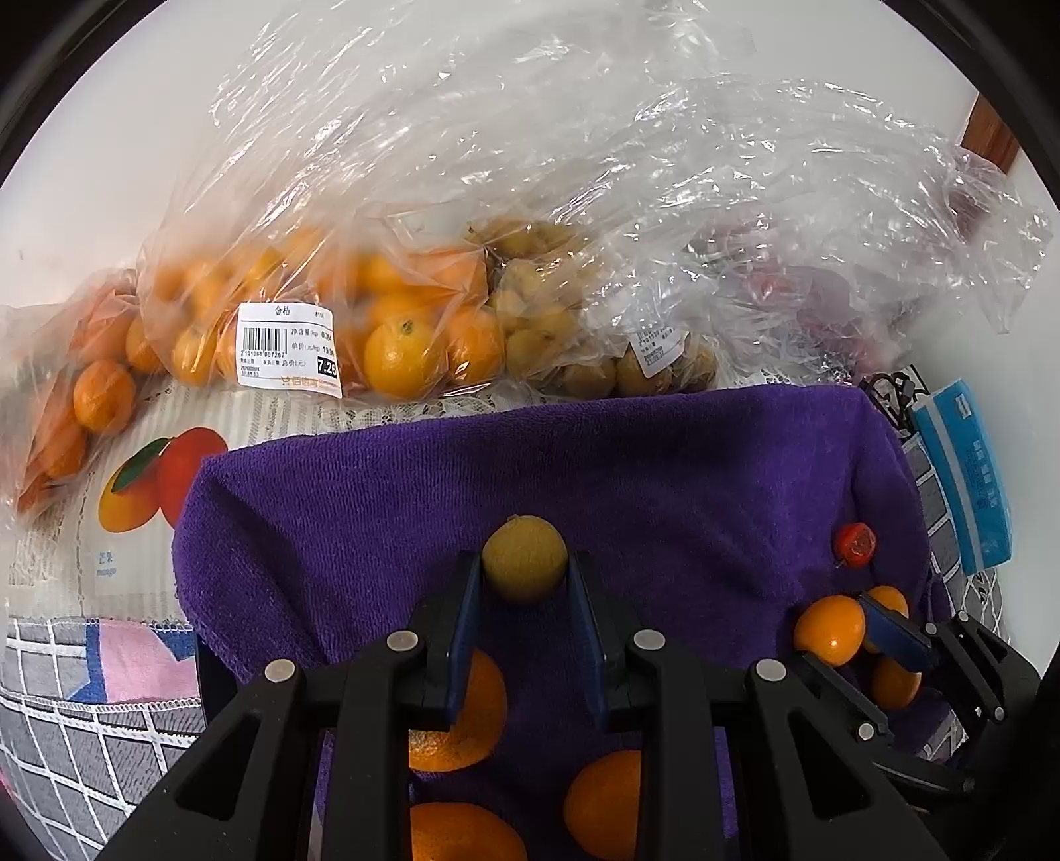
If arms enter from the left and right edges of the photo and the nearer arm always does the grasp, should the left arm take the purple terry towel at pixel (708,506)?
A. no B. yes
A
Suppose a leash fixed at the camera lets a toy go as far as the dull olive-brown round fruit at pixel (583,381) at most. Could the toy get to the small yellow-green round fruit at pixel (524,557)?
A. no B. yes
B
